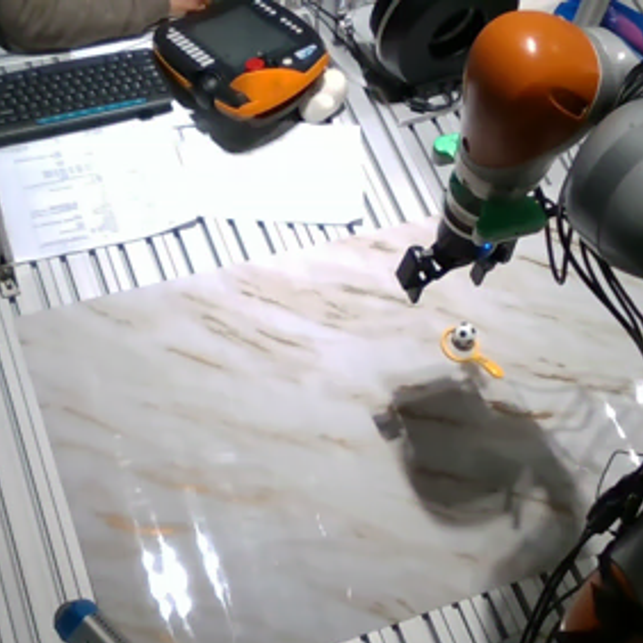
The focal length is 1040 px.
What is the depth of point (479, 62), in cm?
98.5
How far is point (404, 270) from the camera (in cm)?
127.9
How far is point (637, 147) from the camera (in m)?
0.849
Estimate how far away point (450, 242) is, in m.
1.215
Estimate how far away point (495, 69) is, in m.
0.966
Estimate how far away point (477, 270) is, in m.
1.335
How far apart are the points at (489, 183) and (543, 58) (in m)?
0.167
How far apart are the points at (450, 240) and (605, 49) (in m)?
0.284
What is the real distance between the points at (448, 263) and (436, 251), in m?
0.023
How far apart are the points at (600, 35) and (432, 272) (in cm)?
35.1
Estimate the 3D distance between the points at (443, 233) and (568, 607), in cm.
46.5
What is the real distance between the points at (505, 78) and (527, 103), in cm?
3.1
